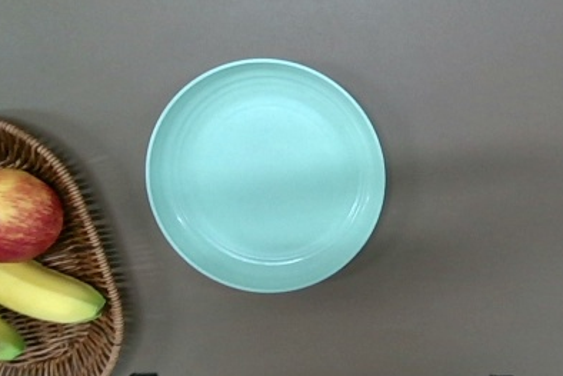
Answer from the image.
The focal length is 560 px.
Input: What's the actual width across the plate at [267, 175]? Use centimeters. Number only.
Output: 19.8
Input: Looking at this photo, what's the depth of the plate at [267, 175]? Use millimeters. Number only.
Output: 479
